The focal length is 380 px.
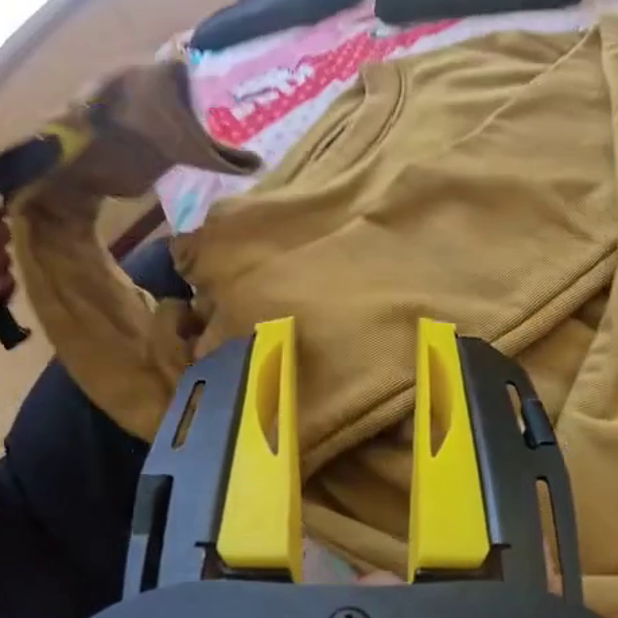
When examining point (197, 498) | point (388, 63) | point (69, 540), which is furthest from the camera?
point (388, 63)

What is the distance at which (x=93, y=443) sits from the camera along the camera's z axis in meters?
0.298

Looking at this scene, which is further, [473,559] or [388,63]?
[388,63]

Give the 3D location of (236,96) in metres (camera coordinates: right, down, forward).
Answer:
(-0.107, -0.300, 0.487)

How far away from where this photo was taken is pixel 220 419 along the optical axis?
8.4 cm

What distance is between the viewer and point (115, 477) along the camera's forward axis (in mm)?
282

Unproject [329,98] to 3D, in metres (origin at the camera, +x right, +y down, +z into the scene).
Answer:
(0.018, -0.235, 0.389)

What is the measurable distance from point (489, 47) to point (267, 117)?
0.878ft

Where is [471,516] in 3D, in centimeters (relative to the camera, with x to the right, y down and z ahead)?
(3.0, 3.9, 6.0)

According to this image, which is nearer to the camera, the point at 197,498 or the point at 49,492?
the point at 197,498

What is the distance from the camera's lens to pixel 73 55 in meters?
1.073

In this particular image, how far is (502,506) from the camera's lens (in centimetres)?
6.0

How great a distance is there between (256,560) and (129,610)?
0.078 feet

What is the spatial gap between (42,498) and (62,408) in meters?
0.093

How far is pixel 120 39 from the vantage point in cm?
110.8

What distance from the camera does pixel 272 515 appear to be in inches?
2.53

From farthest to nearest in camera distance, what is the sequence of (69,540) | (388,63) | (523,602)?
(388,63), (69,540), (523,602)

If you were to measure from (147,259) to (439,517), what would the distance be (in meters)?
0.446

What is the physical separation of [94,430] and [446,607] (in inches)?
13.72

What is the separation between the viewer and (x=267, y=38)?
58.3 centimetres

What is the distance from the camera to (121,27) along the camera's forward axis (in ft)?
3.554

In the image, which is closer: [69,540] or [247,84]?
[69,540]
